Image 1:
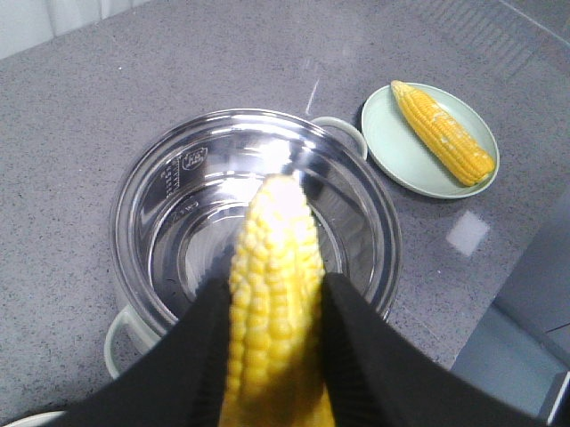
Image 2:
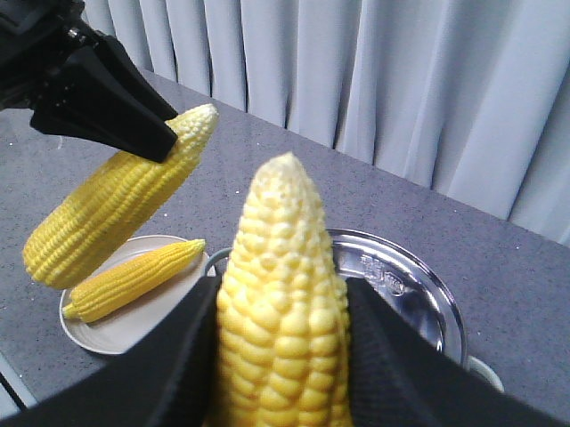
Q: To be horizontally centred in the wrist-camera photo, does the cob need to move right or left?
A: right
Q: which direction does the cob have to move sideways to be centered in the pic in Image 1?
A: left
